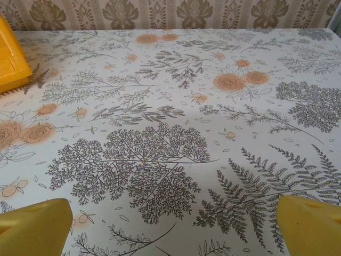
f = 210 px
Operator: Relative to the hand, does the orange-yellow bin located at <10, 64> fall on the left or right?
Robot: Left
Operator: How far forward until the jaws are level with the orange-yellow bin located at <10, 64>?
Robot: About 19.6 cm
